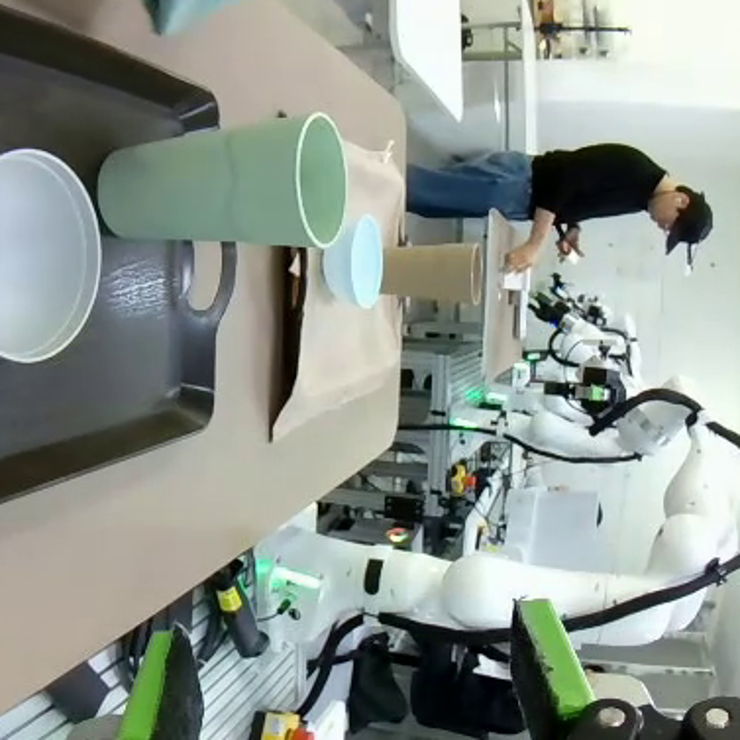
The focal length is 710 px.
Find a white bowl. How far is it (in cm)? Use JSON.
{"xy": [14, 238], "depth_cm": 41.2}
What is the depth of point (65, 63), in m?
0.467
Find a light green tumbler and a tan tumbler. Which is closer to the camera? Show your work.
Light green tumbler: pixel (267, 181), depth: about 46.3 cm
Tan tumbler: pixel (442, 273), depth: about 116.2 cm
Compare the depths: 46.3 < 116.2
Answer: light green tumbler
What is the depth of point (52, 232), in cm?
42.6
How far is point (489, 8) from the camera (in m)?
4.550
